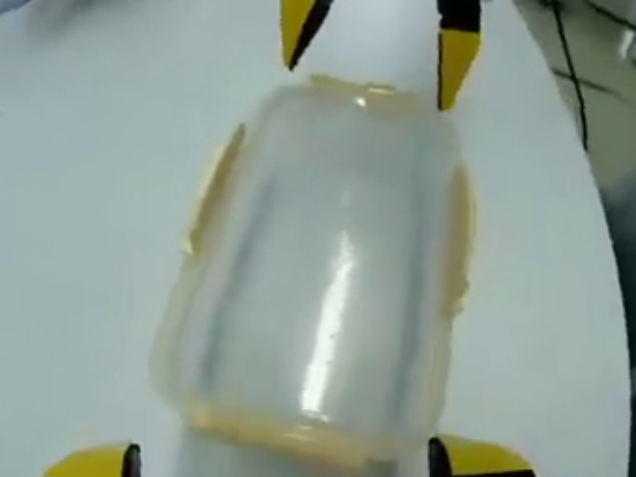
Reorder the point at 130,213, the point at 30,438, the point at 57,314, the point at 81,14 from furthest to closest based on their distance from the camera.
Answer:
the point at 81,14 > the point at 130,213 > the point at 57,314 > the point at 30,438

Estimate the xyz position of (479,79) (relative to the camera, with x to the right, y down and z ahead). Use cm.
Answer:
(15.6, -15.2, 33.9)

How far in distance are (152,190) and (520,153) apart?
11.19 inches

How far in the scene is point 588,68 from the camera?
70.82 inches

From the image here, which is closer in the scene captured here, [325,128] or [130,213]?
[130,213]

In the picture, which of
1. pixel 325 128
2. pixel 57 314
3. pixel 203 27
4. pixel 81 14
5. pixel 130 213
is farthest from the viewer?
pixel 81 14

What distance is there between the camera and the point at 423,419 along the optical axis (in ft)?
0.62

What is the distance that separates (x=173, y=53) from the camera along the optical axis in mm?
354

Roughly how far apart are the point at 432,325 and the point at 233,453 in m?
0.13

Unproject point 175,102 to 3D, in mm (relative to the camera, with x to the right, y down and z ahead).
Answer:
(-119, -118, 311)

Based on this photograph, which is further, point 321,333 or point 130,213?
point 130,213

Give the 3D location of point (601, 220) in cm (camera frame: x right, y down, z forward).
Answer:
(22.8, -1.7, 26.0)

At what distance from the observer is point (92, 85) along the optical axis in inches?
13.10

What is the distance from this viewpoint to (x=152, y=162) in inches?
10.82

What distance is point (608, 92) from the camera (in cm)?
169.8

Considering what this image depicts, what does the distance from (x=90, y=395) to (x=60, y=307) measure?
0.210ft

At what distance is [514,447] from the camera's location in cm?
17.9

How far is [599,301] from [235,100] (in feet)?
1.04

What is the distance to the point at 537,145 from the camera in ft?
0.97

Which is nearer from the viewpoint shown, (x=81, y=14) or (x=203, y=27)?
(x=203, y=27)

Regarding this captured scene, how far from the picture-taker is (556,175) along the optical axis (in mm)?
280

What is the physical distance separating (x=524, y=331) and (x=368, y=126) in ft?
0.60

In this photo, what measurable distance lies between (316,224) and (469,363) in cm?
12.5
